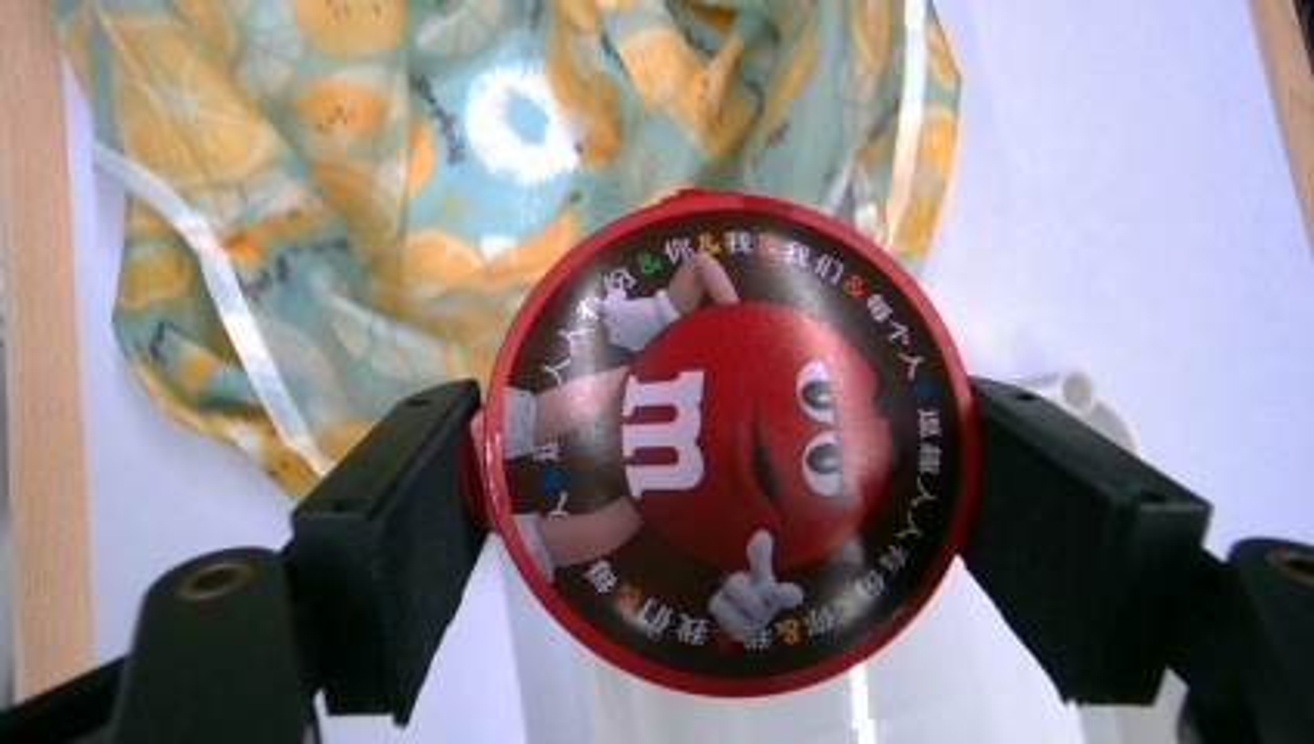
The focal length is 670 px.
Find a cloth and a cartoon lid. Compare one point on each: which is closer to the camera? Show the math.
Cloth: at (367, 150), depth ≈ 22.2 cm
Cartoon lid: at (726, 441), depth ≈ 8.4 cm
Depths: 8.4 < 22.2
Closer to the camera: cartoon lid
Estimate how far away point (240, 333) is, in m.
0.176
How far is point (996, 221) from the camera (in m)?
0.282
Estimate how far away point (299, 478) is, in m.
0.195
